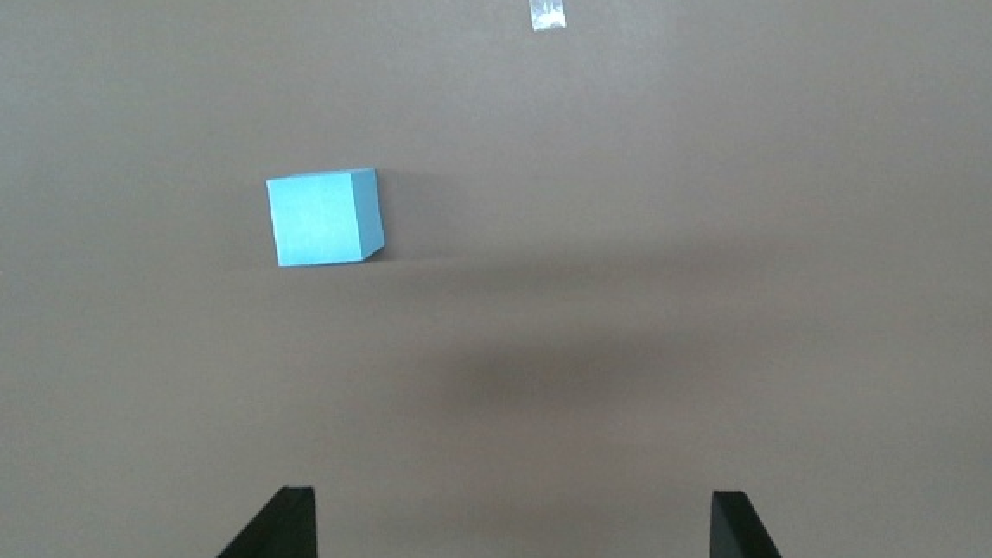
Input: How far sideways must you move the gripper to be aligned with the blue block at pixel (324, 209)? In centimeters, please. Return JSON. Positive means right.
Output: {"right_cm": -15.2}
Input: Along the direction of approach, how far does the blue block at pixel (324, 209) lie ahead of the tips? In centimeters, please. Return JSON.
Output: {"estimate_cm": 30.4}
